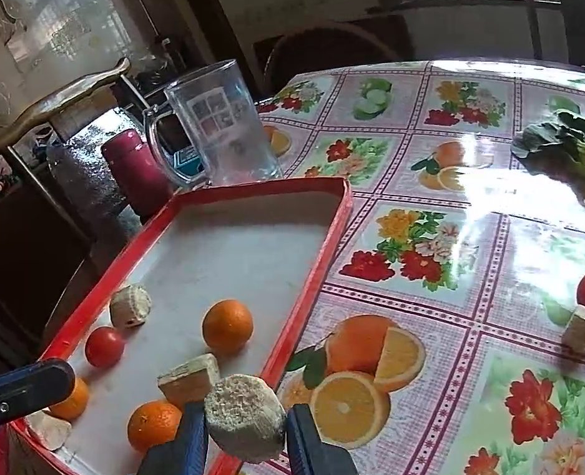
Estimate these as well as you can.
Query: which one closer to camera, point (127, 356) or point (386, 57)?
Result: Point (127, 356)
Query: Need the closer of point (243, 140) and point (65, 148) to the camera.
Result: Point (243, 140)
Query: From where this photo was taken, how far away is the flowered tablecloth @ (547, 416)?
Result: 15.2 centimeters
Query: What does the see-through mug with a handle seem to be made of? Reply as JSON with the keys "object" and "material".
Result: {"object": "mug", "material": "clear glass or plastic"}
Query: Assess if the round beige chunk @ (244, 426) is at a larger distance from the camera than point (458, 171).
Result: No
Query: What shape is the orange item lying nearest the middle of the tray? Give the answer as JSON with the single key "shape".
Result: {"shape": "round"}
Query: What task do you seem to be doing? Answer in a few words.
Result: Moving small items to or from a tray
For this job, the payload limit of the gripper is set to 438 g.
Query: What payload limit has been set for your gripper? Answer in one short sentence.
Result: The gripper's payload limit is 438 g.
